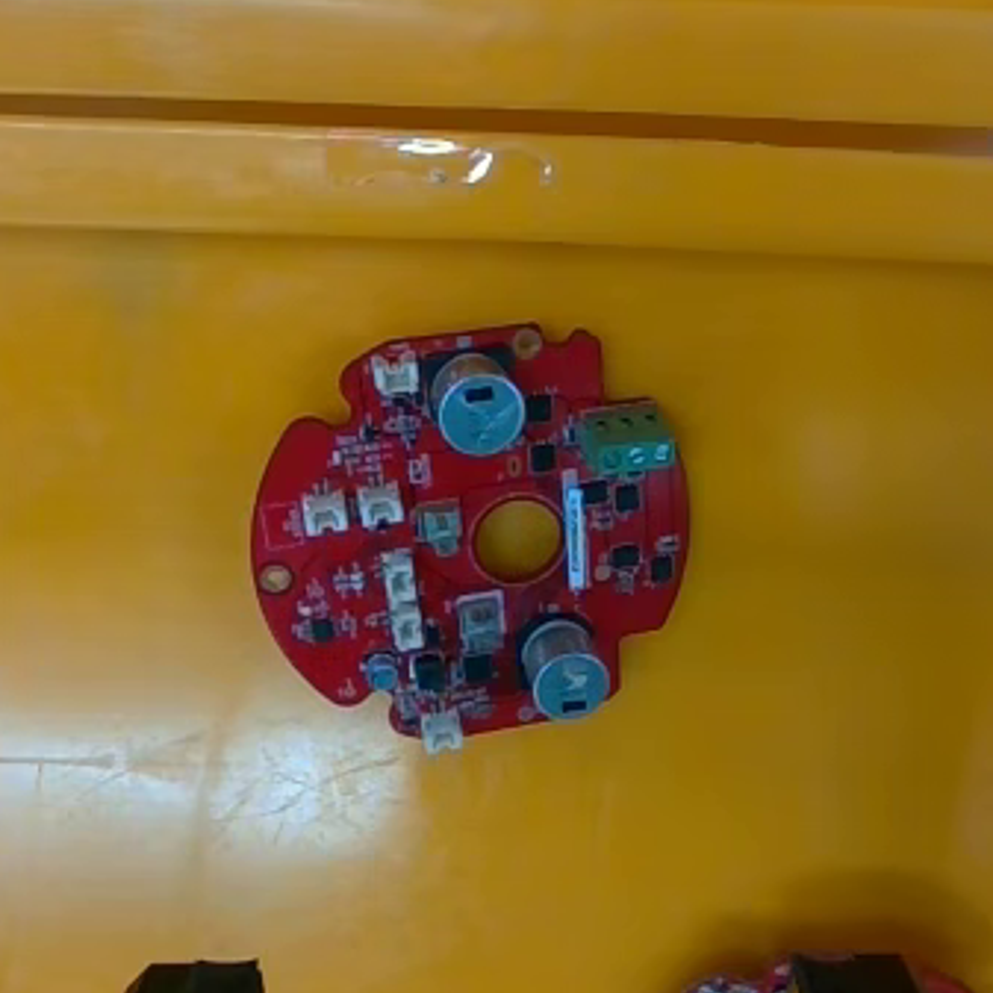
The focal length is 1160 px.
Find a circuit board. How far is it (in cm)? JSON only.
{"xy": [369, 552], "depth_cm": 23.7}
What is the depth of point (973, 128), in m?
0.159
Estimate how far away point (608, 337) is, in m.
0.235
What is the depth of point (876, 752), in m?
0.276
